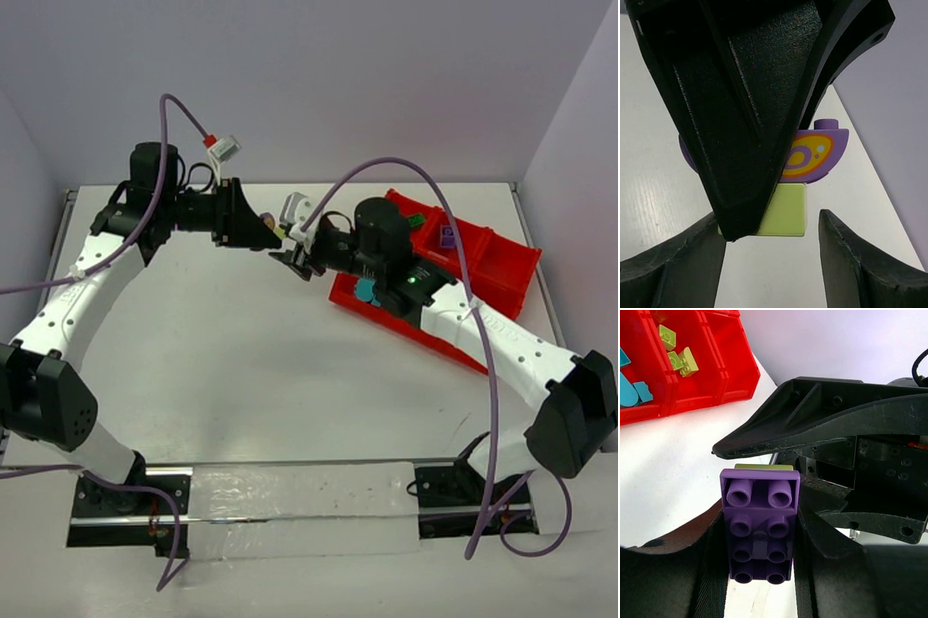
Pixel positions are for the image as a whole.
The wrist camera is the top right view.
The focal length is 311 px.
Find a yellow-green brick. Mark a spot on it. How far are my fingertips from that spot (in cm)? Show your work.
Where the fingertips would meet: at (771, 215), depth ≈ 14.9 cm
Yellow-green brick: at (786, 212), depth ≈ 11.0 cm
Forward = object depth − fingertip depth = 11.0 − 14.9 = -3.9 cm
Right of the fingertips ≈ 0.7 cm
Down from the fingertips ≈ -0.6 cm
Straight-line distance = √(forward² + right² + down²) = √((-3.9)² + 0.7² + (-0.6)²) = 4.0 cm
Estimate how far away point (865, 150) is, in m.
0.658
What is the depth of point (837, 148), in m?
0.106
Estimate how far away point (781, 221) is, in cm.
11.0
